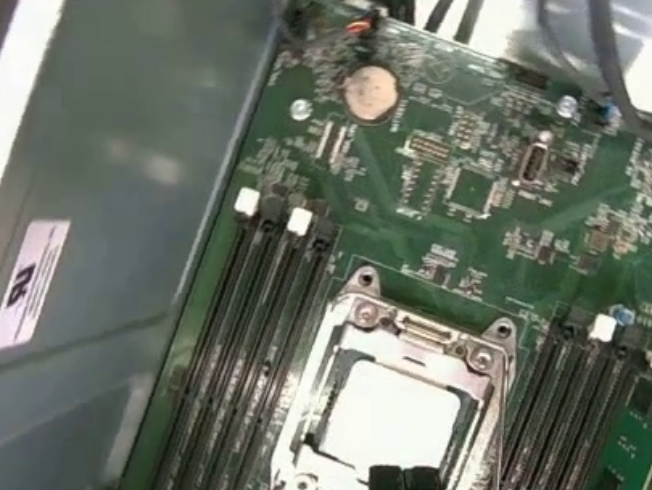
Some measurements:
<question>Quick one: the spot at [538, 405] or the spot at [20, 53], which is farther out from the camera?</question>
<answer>Checking the spot at [20, 53] against the spot at [538, 405], the farther from the camera turns out to be the spot at [538, 405].</answer>
